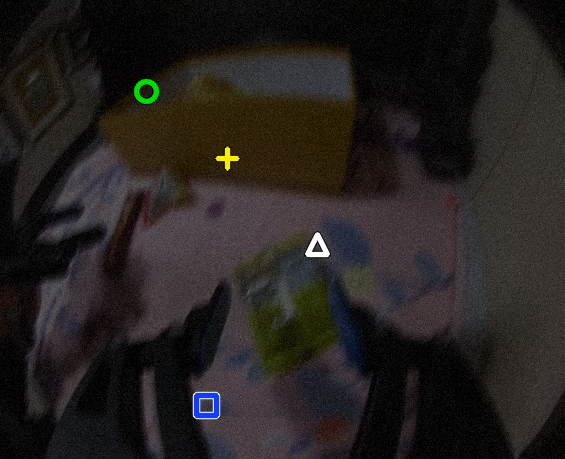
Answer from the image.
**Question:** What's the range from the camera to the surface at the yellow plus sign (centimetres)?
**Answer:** 21.3

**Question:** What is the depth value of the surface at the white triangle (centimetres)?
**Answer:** 20.6

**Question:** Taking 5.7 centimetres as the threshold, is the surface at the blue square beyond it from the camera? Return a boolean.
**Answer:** True

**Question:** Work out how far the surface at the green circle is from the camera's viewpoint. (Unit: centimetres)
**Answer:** 25.7

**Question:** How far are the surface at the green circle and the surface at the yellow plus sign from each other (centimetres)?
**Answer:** 23.8

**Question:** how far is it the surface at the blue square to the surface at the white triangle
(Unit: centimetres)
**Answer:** 18.1

